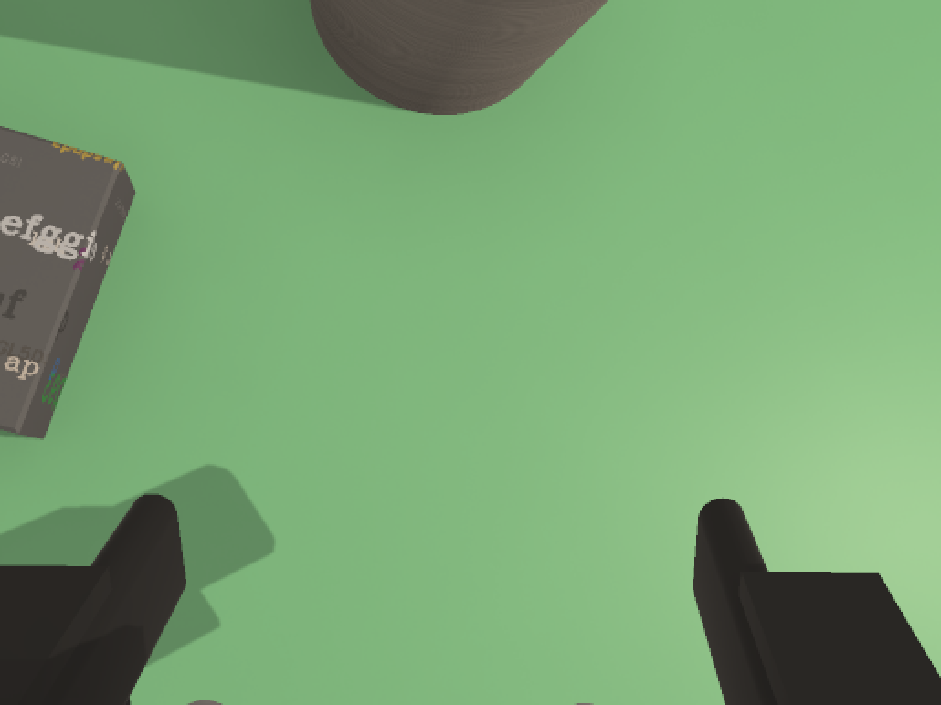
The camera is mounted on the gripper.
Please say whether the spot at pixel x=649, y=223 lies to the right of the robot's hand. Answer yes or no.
Yes.
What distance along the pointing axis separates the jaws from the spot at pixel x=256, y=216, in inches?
Around 3.1 in forward.
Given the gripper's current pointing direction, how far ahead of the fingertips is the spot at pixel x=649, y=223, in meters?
Still 0.101 m.
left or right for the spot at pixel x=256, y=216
Left, that's it.
